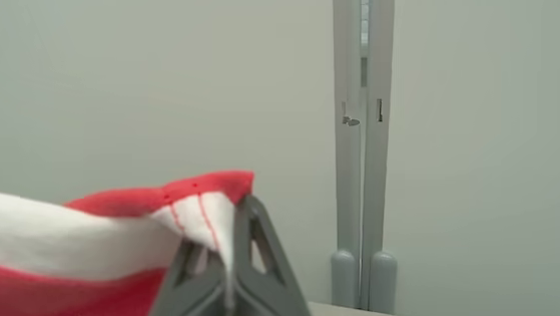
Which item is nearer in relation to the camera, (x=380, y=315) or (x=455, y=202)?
(x=380, y=315)

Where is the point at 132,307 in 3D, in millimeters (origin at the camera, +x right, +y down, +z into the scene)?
(-38, 39, 123)

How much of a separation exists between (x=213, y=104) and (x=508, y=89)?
0.421 m

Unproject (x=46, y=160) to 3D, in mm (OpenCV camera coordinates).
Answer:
(-466, 4, 935)

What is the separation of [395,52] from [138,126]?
17.32 inches

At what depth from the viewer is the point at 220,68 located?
773 mm

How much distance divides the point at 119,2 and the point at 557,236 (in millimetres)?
749

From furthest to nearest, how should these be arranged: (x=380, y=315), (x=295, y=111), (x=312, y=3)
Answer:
(x=295, y=111) > (x=312, y=3) > (x=380, y=315)

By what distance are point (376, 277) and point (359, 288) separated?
42 mm

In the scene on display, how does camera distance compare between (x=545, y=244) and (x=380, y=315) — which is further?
(x=545, y=244)

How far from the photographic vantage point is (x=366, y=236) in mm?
843

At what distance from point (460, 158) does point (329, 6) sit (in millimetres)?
289

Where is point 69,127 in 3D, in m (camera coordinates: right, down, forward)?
(-0.396, -0.057, 0.889)

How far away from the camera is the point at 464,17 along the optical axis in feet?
2.218

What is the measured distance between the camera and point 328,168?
2.633ft

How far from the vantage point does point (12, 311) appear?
0.395 feet

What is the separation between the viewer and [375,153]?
779 millimetres

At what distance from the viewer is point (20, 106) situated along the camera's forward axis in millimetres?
897

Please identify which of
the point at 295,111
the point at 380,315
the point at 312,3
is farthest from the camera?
the point at 295,111

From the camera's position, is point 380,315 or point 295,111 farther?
point 295,111

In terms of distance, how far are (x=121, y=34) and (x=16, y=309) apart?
734mm

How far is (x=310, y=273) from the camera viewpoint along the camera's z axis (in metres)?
0.894

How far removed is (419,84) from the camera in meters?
0.723
